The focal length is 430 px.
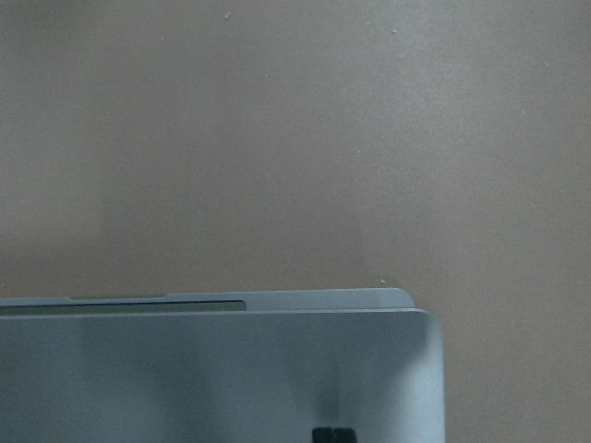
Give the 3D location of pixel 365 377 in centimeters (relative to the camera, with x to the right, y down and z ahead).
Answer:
(3.4, 7.8, 21.2)

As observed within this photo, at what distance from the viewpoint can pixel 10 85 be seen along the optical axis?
0.26m

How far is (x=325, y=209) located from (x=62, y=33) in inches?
7.82

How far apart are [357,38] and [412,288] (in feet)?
0.48

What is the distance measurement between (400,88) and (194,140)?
121 mm

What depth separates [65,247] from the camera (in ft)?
0.80

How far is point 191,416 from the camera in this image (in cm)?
21.5

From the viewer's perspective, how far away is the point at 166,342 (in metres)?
0.22

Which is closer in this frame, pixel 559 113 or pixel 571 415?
pixel 571 415

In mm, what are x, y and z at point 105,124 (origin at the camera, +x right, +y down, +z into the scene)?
(-113, -57, 253)

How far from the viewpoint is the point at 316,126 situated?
242 mm

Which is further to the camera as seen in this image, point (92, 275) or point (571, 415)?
point (92, 275)

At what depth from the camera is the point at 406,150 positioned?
0.23 meters

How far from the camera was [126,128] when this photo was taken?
0.25 metres

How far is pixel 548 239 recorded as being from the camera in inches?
8.73

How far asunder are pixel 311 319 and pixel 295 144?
9.7cm

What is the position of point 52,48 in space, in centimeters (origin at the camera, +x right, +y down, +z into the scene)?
(-15.2, -10.7, 26.5)

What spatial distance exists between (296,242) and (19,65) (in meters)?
0.21

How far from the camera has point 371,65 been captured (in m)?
0.24

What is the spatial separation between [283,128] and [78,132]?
12.3 centimetres
